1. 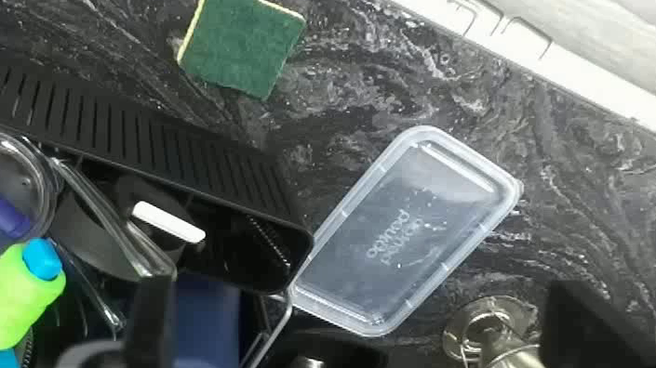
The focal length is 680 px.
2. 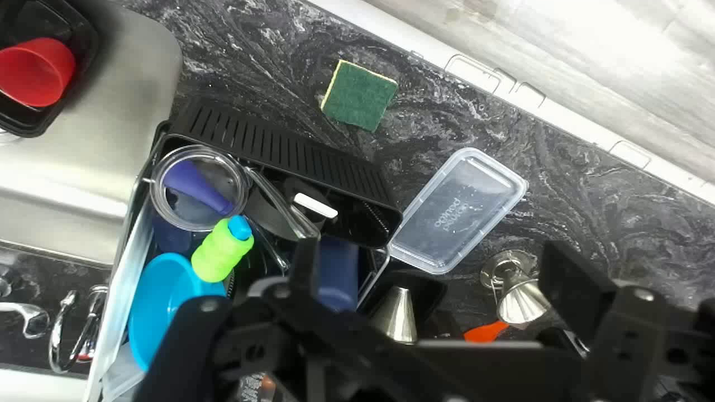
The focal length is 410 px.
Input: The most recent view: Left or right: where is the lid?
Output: right
